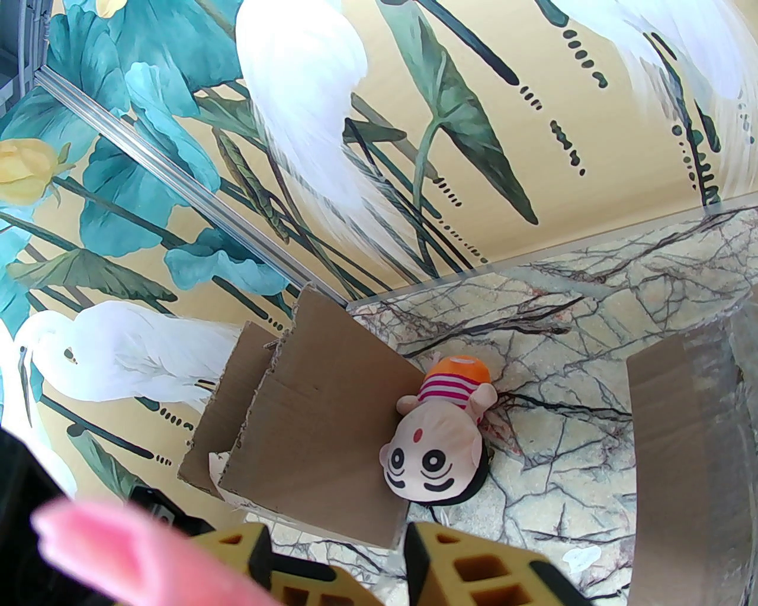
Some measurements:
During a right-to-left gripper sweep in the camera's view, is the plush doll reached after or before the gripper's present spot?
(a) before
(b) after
a
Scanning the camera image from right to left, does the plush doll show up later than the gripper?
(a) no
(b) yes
a
